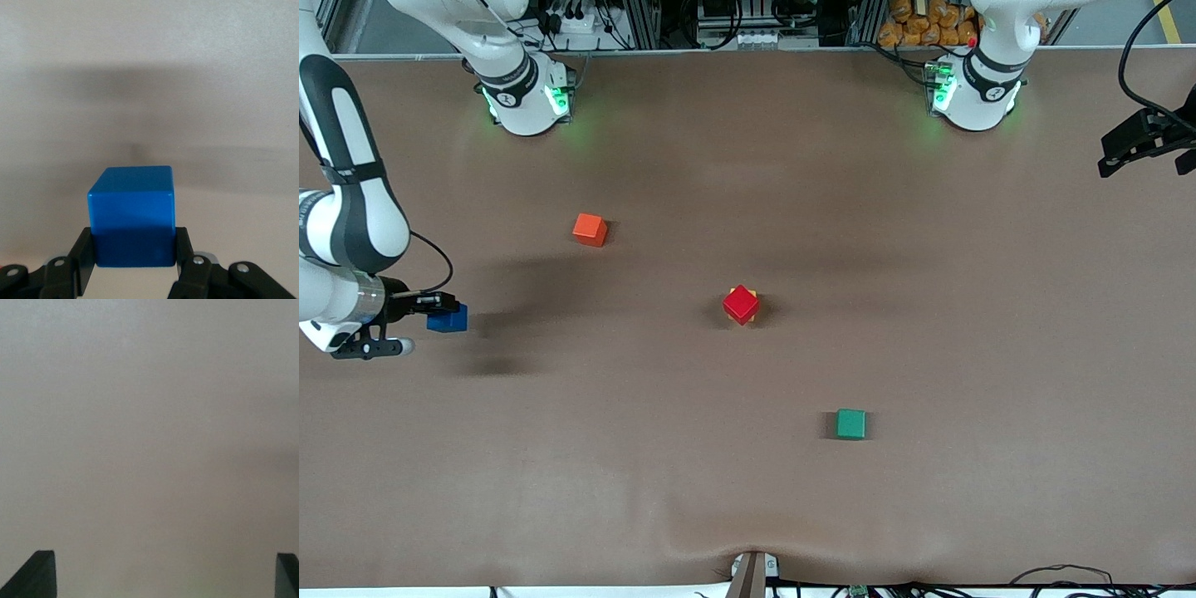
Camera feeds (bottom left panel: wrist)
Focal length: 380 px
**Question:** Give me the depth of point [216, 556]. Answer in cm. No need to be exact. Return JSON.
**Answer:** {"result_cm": 70}

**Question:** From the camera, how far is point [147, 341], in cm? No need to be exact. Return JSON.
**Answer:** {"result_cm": 61}

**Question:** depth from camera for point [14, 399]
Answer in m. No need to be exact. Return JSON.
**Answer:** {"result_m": 0.66}

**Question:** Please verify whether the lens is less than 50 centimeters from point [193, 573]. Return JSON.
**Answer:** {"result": false}

